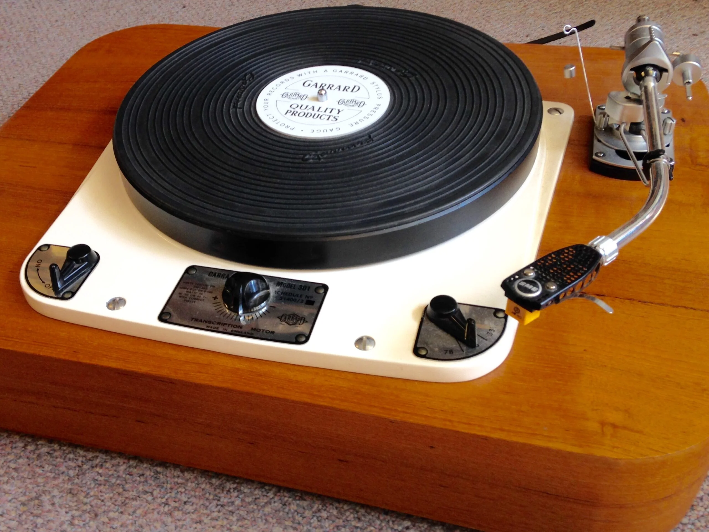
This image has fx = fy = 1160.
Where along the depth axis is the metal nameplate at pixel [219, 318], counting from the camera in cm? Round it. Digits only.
74

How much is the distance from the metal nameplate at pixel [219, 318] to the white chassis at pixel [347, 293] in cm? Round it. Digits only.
8

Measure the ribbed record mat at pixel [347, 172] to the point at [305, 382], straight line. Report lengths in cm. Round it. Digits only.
15

